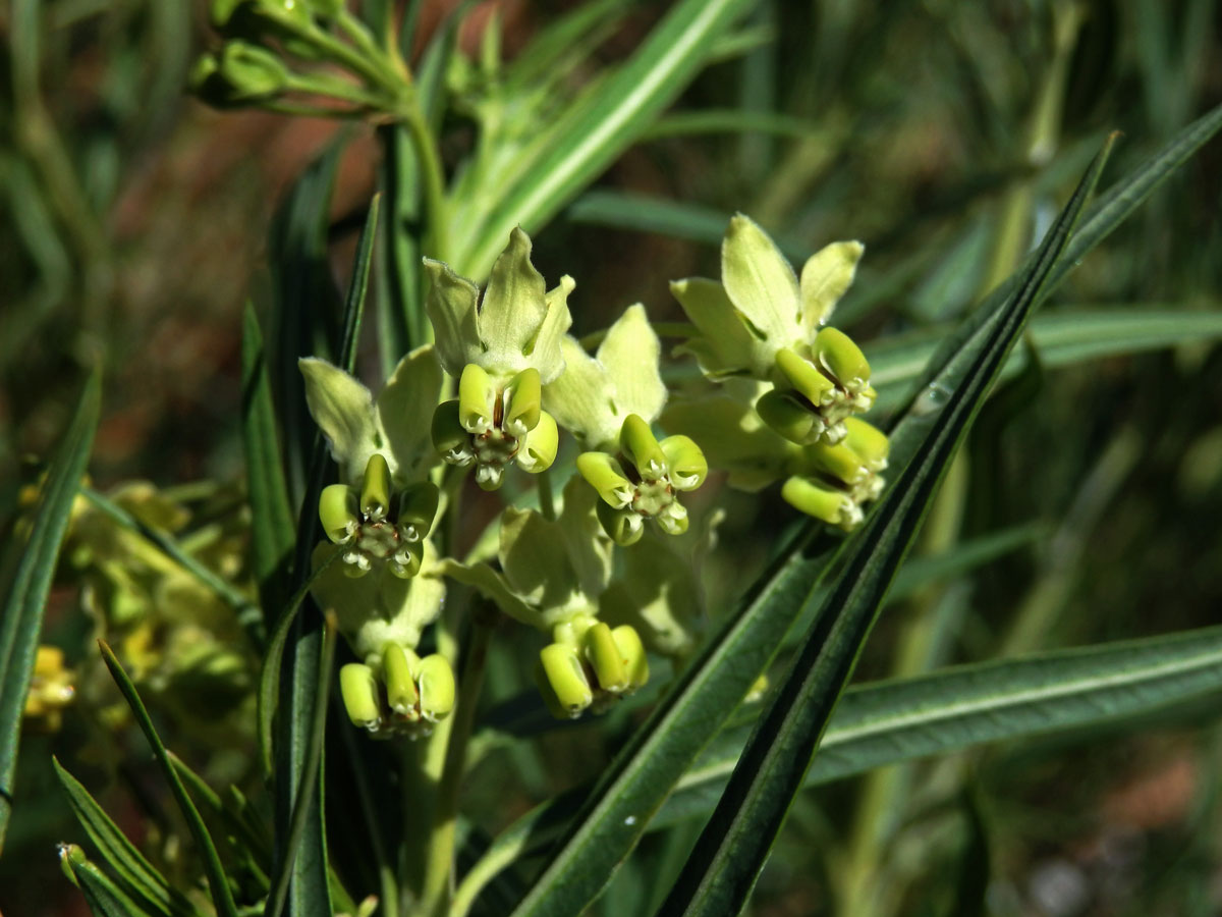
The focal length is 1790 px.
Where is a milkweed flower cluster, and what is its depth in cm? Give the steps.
Pixel: (609, 485)
Edge pixels: (320, 598), (843, 334)
Apparent size = √((843 - 320)² + (598 - 334)²) = 586 px
True size ≈ 3.9 cm
Depth = focal length · true size / apparent size = 1790 · 3.9 / 586 = 11.9 cm
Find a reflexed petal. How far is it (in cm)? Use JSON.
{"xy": [760, 281], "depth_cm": 12.2}
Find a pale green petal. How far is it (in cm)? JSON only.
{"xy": [512, 307], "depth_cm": 11.3}
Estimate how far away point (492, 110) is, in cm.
16.1
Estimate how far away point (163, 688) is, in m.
0.141
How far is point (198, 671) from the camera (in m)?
0.140
